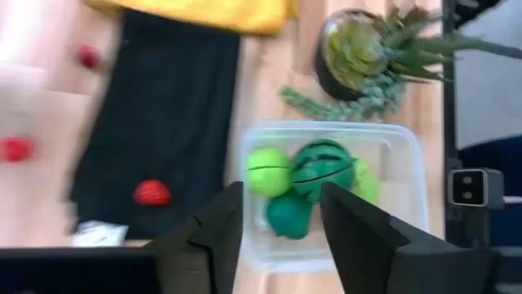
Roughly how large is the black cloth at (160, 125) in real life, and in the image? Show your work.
Physical size ≈ 24.0 cm
Edge pixels: (135, 238), (183, 23)
Apparent size = √((183 − 135)² + (238 − 23)²) = 220 px
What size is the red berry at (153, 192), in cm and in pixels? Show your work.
Physical size ≈ 3.6 cm
Edge pixels: (134, 192), (170, 192)
Apparent size = 170 − 134 = 36 px
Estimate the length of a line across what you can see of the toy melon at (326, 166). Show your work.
Physical size ≈ 5.8 cm
Edge pixels: (292, 180), (351, 157)
Apparent size = √((351 − 292)² + (180 − 157)²) = 63 px
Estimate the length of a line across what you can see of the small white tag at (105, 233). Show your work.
Physical size ≈ 4.7 cm
Edge pixels: (76, 233), (126, 233)
Apparent size = 126 − 76 = 50 px
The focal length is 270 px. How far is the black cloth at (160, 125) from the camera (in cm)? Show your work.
Depth = focal length × physical size ÷ apparent size = 270 × 24.0 ÷ 220 = 29.5 cm
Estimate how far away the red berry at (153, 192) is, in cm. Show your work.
Depth = focal length × physical size ÷ apparent size = 270 × 3.6 ÷ 36 = 27.0 cm
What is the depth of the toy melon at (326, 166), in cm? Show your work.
Depth = focal length × physical size ÷ apparent size = 270 × 5.8 ÷ 63 = 24.9 cm
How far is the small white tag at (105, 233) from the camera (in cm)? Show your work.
Depth = focal length × physical size ÷ apparent size = 270 × 4.7 ÷ 50 = 25.4 cm
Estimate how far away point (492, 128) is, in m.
1.475
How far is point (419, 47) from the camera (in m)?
0.250
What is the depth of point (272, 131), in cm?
22.8
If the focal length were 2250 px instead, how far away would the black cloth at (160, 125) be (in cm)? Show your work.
Depth = focal length × physical size ÷ apparent size = 2250 × 24.0 ÷ 220 = 245.5 cm
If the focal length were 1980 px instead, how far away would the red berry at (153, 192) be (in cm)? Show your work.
Depth = focal length × physical size ÷ apparent size = 1980 × 3.6 ÷ 36 = 198.0 cm
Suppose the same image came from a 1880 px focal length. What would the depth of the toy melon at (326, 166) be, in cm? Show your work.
Depth = focal length × physical size ÷ apparent size = 1880 × 5.8 ÷ 63 = 173.1 cm
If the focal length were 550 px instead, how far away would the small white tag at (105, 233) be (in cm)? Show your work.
Depth = focal length × physical size ÷ apparent size = 550 × 4.7 ÷ 50 = 51.7 cm
